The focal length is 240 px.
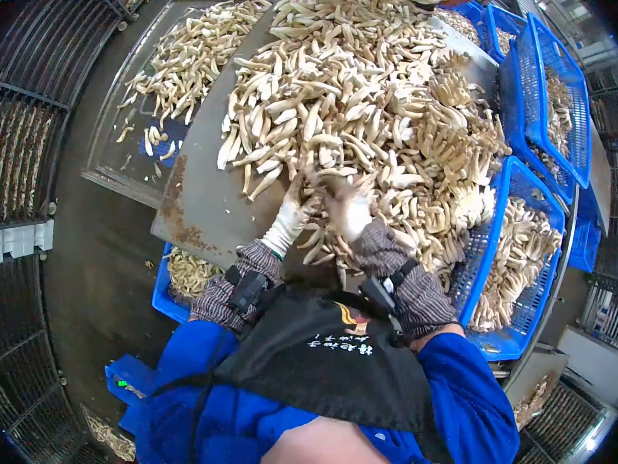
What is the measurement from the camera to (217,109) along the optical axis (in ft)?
1.779

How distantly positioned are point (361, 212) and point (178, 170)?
48.1cm

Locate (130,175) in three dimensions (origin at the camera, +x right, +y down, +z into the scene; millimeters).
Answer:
(-744, -234, 758)

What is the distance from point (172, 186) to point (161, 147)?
0.357 meters

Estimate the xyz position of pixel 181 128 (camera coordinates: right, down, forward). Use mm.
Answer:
(-441, -357, 676)

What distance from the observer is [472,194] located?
0.485 m

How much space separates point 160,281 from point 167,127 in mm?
809

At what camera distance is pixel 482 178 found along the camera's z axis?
47.2 cm

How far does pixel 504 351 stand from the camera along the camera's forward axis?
0.507 m

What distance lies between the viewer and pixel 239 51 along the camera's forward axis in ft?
1.770

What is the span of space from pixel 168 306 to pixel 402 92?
1471mm

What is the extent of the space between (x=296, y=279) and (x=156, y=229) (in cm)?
41.6

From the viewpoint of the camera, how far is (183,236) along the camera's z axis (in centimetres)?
56.8

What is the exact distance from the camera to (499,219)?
0.445 m

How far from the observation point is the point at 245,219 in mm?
582

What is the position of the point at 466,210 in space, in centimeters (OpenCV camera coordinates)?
(39.2, -5.2, 49.3)

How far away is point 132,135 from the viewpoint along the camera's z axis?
0.731 metres
